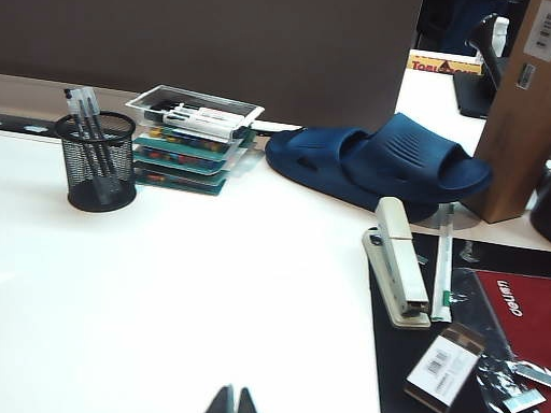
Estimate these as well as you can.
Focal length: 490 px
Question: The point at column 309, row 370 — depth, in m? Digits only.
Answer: 0.435

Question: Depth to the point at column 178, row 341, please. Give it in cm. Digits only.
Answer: 45.0

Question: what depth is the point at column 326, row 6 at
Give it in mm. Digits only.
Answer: 742

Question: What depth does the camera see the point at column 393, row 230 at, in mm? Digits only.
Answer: 535

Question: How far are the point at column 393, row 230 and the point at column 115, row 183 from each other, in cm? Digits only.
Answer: 34.5

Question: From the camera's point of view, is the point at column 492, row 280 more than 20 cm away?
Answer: yes

